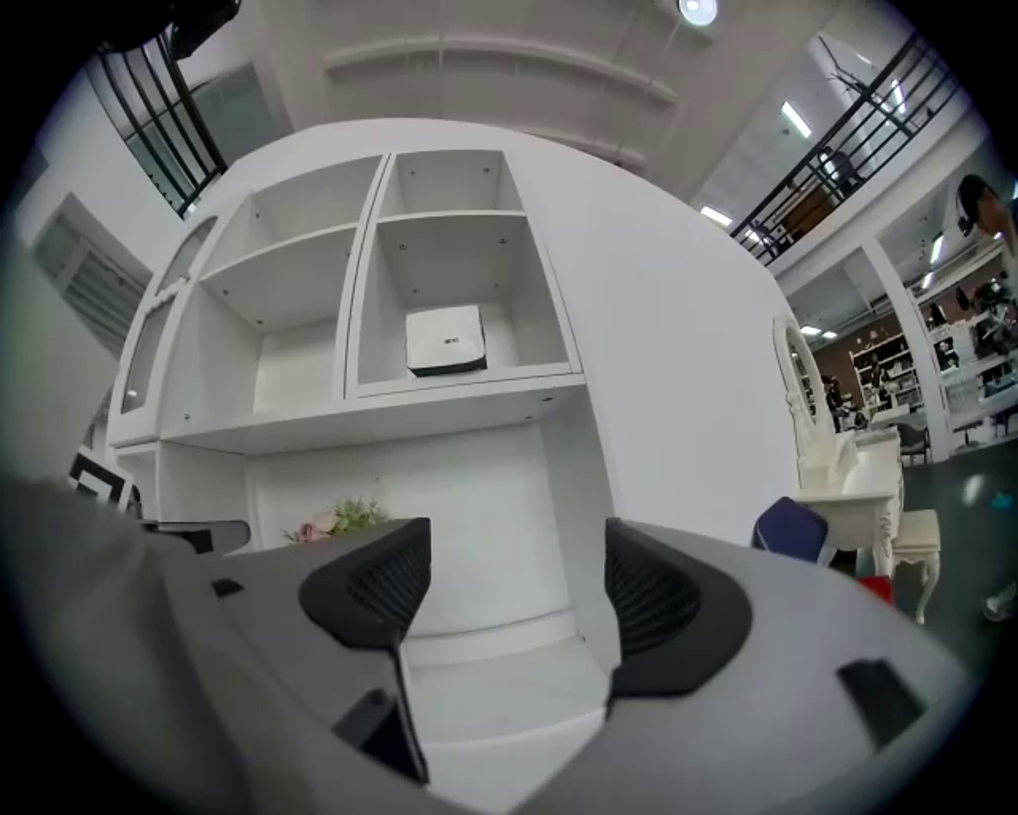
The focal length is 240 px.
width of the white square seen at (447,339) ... 9 cm
